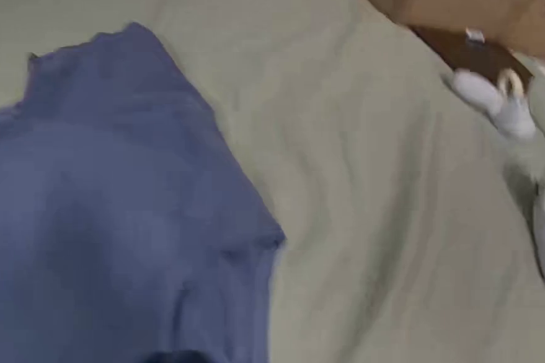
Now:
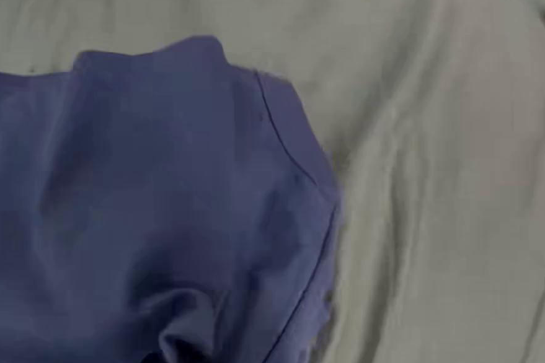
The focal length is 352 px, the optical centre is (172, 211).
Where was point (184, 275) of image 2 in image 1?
out of view
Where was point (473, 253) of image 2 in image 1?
out of view
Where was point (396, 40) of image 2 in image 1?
[381, 252]
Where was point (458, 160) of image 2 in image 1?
[422, 358]
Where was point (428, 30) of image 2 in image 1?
[408, 232]
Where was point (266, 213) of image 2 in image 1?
out of view
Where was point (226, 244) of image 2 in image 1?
out of view
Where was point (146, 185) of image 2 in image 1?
out of view
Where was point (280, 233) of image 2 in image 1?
out of view
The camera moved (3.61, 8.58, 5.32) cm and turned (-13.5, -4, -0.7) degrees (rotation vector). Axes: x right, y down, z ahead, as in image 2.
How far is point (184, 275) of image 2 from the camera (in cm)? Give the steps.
In image 1: out of view, so can't triangulate
Depth ≈ 13.6 cm
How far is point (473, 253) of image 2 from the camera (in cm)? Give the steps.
In image 1: out of view, so can't triangulate
Depth ≈ 12.9 cm
